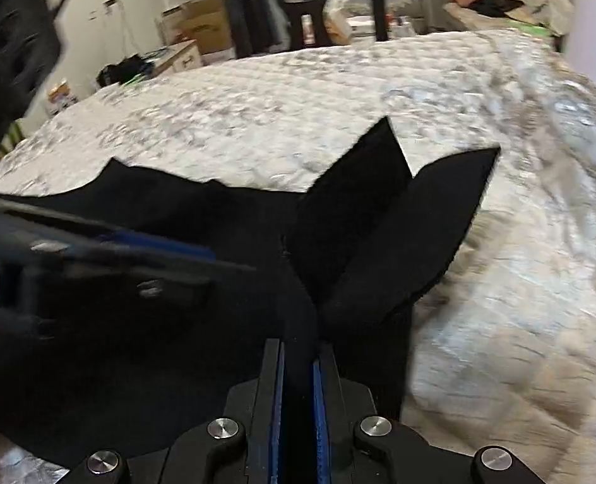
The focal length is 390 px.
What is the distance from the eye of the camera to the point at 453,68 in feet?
1.14

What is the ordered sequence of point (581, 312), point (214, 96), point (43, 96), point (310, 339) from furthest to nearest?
1. point (43, 96)
2. point (214, 96)
3. point (581, 312)
4. point (310, 339)

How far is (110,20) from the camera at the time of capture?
2.16m

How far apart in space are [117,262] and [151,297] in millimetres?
14

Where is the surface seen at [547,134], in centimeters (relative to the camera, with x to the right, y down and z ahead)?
(15.0, -6.6, 19.4)

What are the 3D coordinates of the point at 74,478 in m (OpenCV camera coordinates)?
(-0.043, 0.045, 0.055)

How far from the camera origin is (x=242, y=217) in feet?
0.75

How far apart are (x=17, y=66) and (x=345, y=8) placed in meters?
1.94

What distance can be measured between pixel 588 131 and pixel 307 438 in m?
0.19

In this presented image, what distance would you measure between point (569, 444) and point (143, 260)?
0.521 feet

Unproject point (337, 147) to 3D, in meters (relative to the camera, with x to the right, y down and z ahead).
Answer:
(0.030, -0.073, 0.293)

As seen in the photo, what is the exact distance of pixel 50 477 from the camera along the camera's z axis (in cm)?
12.5

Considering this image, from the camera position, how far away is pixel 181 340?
0.16m

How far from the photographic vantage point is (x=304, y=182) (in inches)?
10.32

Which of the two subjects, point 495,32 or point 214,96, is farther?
point 214,96

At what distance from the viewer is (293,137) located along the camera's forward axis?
1.048 ft

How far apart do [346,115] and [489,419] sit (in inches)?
11.11

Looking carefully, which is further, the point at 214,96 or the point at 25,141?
the point at 25,141

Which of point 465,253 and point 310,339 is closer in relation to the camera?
point 310,339

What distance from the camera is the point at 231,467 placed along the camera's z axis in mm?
69

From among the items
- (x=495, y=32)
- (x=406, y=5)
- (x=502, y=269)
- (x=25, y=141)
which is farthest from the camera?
(x=406, y=5)

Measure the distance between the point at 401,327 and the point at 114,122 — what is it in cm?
47.8

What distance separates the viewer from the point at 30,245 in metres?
0.06
